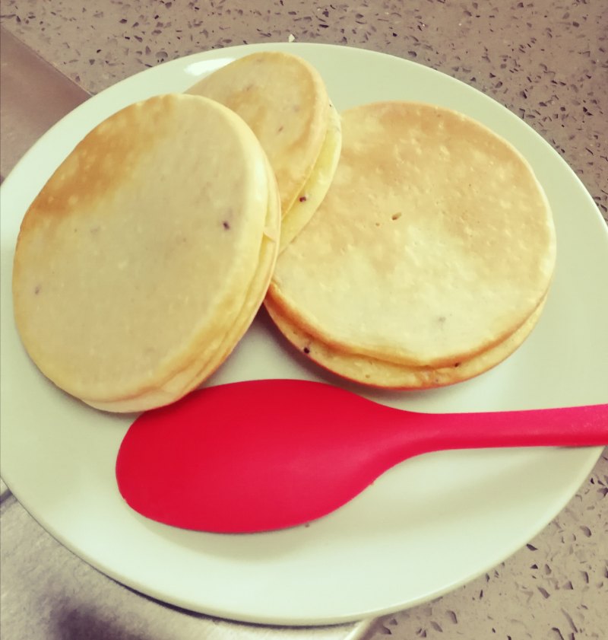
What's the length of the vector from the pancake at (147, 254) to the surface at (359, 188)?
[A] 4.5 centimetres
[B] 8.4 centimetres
B

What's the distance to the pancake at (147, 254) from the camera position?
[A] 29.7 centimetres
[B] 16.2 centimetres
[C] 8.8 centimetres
A

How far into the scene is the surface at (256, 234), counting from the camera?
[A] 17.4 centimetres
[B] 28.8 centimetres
B

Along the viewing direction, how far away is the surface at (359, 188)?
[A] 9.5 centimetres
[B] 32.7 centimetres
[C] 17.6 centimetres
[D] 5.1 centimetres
B

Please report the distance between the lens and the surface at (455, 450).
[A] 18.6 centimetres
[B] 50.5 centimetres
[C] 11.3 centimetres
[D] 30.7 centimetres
D

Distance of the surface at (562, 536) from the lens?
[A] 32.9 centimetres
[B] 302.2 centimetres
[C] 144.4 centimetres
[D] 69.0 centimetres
A

